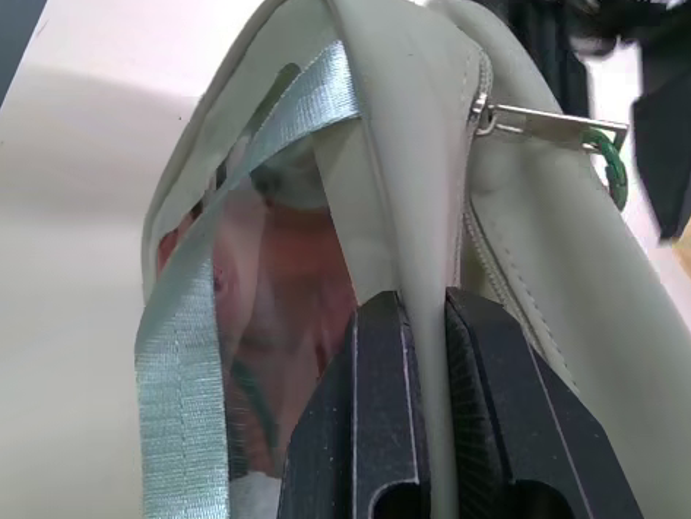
Let me know the depth of the surface at (631, 353). (Unit: centimetres) Leave out the unit. Answer: 9.8
Estimate the camera's range to the surface at (336, 8). (Unit: centimetres) Leave out the unit. Answer: 11.2
Is the surface at (500, 259) nearer to the point the photo was taken from than the surface at (501, 18)? True or false? Answer: true
Which one's further back, the surface at (364, 373) or the surface at (444, 265)? Answer: surface at (444, 265)
